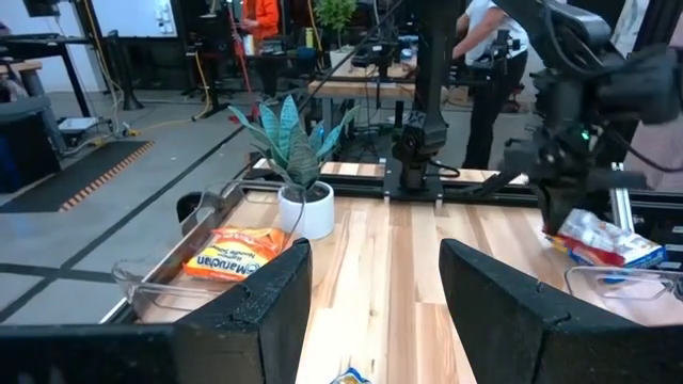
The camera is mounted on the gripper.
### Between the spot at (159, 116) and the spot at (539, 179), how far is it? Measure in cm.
The distance is about 463.1 centimeters.

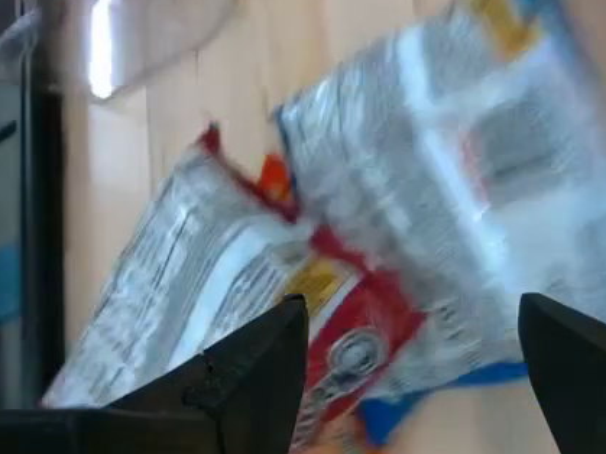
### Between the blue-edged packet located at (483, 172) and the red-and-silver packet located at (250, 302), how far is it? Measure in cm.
The distance is about 7.8 centimeters.

